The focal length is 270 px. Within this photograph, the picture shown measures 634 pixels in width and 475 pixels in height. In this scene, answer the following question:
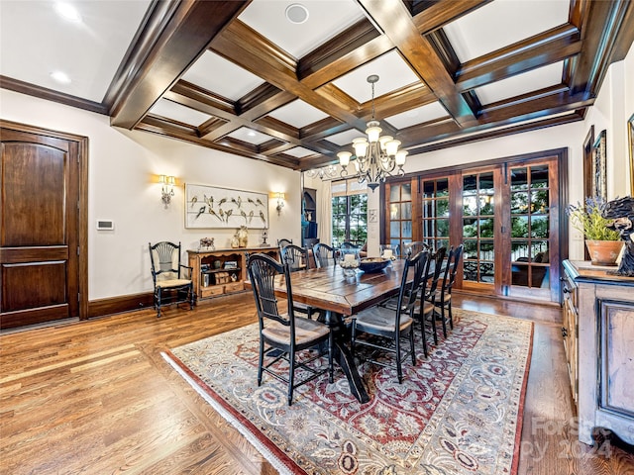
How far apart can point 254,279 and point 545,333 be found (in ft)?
10.7

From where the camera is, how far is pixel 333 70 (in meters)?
2.64

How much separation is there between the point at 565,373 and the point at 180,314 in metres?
4.32

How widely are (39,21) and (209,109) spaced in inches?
61.0

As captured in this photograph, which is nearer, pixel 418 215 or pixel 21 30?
pixel 21 30

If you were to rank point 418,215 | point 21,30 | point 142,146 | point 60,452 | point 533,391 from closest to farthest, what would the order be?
point 60,452 < point 533,391 < point 21,30 < point 142,146 < point 418,215

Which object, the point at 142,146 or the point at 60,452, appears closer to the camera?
the point at 60,452

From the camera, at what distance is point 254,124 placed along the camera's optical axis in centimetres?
399

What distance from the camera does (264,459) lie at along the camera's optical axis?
1397mm

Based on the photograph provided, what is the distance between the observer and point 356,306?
5.54 feet

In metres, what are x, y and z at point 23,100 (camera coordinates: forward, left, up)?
(3.20, 3.46, 1.61)

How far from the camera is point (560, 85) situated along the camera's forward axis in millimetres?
3273

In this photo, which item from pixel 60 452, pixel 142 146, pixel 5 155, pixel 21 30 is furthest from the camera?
pixel 142 146

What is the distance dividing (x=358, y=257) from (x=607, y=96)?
2.86 m

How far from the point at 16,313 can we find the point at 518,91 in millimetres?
6729

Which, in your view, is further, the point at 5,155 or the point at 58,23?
the point at 5,155

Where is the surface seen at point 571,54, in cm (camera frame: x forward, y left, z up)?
(246, -230, 165)

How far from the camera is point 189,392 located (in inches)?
78.7

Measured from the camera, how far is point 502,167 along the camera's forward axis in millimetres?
4566

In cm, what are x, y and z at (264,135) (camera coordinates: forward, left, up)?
(475, 91, 179)

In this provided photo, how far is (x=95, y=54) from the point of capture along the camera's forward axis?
8.73 ft

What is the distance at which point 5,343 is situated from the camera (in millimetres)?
2863

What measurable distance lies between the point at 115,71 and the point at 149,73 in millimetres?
826
